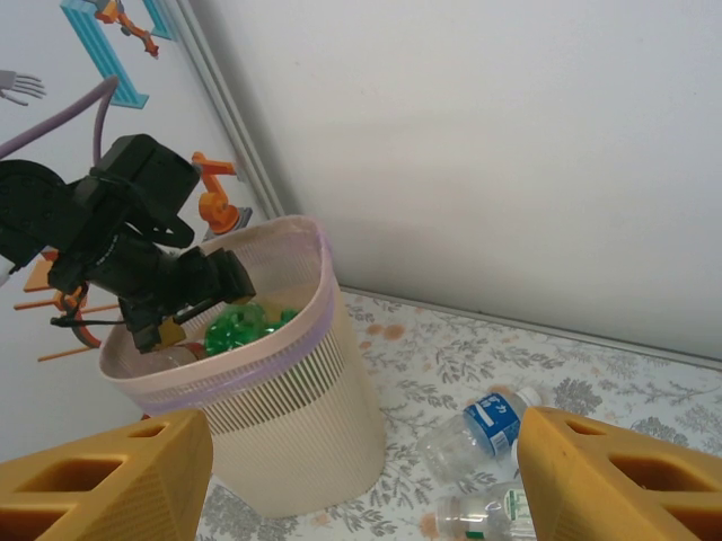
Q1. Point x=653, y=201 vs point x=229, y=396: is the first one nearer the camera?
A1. no

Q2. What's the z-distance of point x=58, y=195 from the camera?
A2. about 0.312 metres

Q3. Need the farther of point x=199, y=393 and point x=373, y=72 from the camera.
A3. point x=373, y=72

